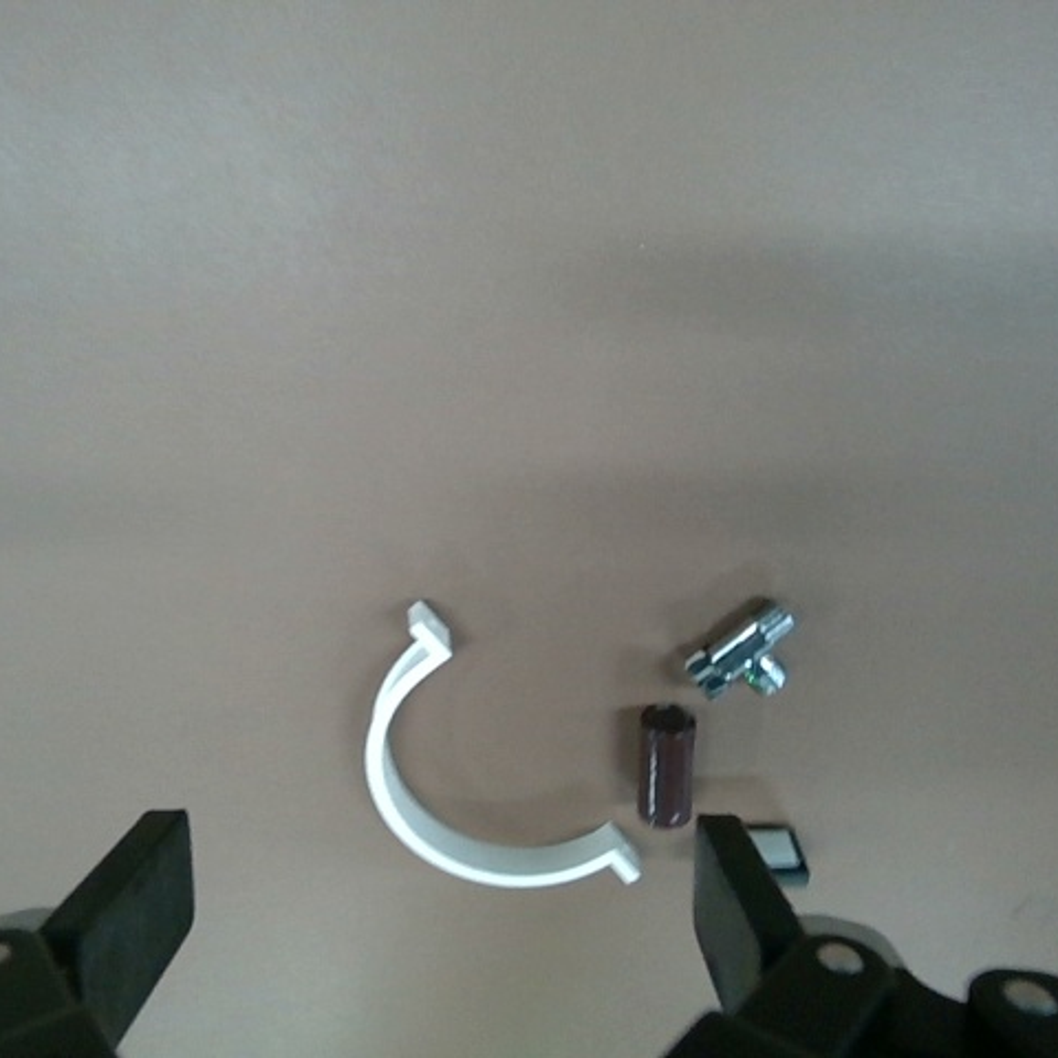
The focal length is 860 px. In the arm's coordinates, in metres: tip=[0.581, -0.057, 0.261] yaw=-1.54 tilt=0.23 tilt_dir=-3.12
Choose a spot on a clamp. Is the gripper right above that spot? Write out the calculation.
Clamp: pixel (426, 834)
Spot straight below the gripper: (474, 495)
Error right in the picture ≈ -0.032 m
Error up in the picture ≈ -0.191 m
Picture right, in the arm's axes = (cos(yaw), sin(yaw)) = (cos(-1.54), sin(-1.54)) = (0.031, -1.000)
Picture up, in the arm's axes = (-sin(yaw), cos(yaw)) = (1.000, 0.031)
Move = error right × picture right + error up × picture up = -0.032 × (0.031, -1.000) + (-0.191) × (1.000, 0.031) = (-0.192, 0.026) m
New position = tip + move = (0.581, -0.057) + (-0.192, 0.026) = (0.389, -0.031) m
Distance to move = √((-0.192)² + 0.026²) = 0.194 m
Lined up (within 0.02 m)? 0.194 ≥ 0.02, so no
